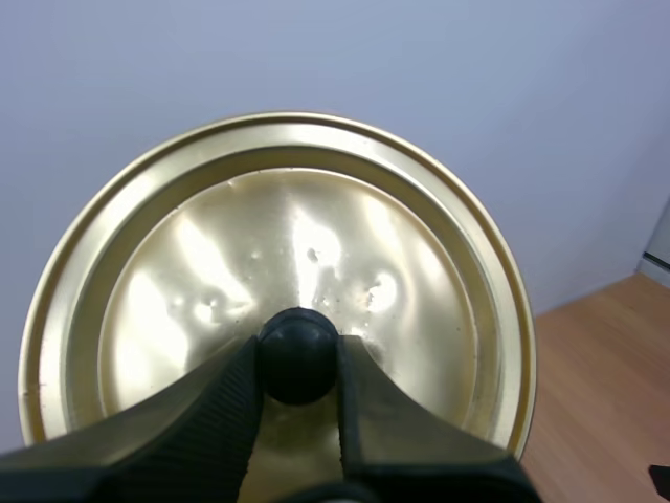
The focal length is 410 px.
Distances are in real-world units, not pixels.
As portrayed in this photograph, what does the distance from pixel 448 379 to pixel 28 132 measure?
0.281 meters

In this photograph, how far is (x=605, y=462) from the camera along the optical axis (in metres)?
0.466

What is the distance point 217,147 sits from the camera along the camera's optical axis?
0.147 meters

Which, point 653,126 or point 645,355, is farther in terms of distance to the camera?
point 645,355

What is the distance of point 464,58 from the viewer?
35.3cm

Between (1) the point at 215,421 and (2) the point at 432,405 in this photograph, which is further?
(2) the point at 432,405

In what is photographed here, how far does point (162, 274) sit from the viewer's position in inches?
5.68

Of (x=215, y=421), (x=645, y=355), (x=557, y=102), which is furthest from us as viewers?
(x=645, y=355)

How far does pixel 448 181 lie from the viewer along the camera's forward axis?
0.152m

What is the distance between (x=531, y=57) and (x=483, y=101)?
2.38 inches

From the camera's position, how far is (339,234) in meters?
0.152

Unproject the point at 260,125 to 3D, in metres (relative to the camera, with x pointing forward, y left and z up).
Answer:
(0.150, 0.030, 0.046)

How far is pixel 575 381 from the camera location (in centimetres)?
55.3

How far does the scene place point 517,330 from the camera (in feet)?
0.485

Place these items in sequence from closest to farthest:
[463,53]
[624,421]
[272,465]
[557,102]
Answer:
[272,465] → [463,53] → [557,102] → [624,421]

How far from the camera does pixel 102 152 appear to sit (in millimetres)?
273

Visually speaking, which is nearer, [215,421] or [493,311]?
[215,421]

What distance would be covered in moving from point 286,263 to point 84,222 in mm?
70

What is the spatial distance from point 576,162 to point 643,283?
1.163 feet

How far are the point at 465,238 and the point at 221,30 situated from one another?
8.56 inches

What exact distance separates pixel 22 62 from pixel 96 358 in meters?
0.196

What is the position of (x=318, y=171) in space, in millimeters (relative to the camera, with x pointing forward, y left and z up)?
(155, 9, 30)

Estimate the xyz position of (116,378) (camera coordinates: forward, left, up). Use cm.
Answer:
(13.8, 7.7, -4.4)
